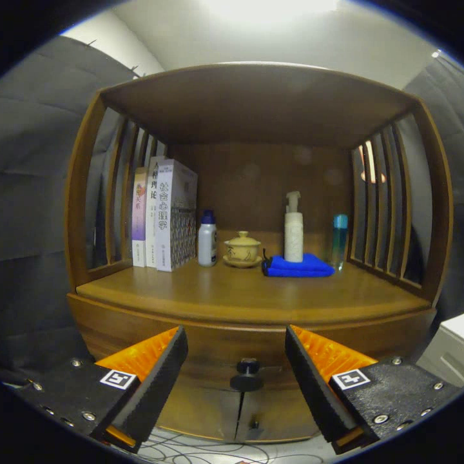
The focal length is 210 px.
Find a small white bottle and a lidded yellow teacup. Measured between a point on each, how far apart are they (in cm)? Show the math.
Small white bottle: at (207, 238), depth ≈ 44.3 cm
Lidded yellow teacup: at (243, 249), depth ≈ 44.2 cm
Gap in the image plane ≈ 8.1 cm
Depth gap = 44.3 − 44.2 = 0.1 cm
Distance = √(gap in the image plane² + depth gap²) = √(8.1² + 0.1²) = 8.1 cm
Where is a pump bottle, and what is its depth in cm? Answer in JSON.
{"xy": [293, 228], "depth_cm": 46.3}
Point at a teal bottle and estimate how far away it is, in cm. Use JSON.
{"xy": [339, 240], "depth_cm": 44.6}
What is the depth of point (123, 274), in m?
0.353
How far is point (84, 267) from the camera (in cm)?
26.6
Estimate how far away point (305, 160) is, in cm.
52.0
